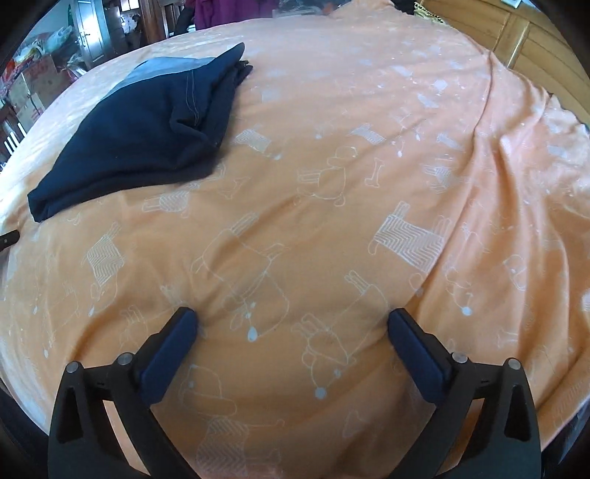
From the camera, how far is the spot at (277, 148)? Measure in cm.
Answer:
about 16.8 centimetres
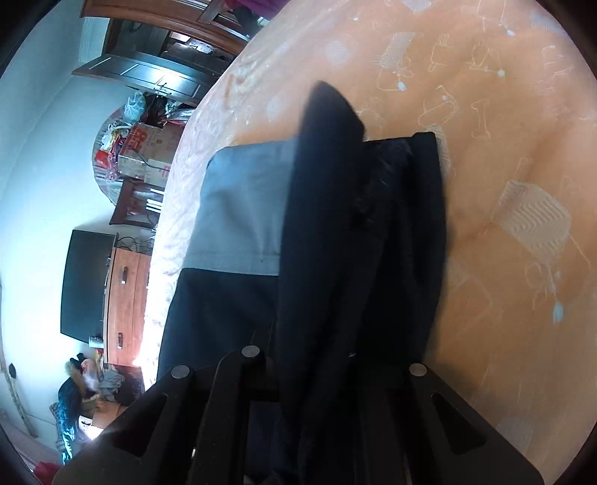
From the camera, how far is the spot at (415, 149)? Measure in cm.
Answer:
about 10.3 centimetres
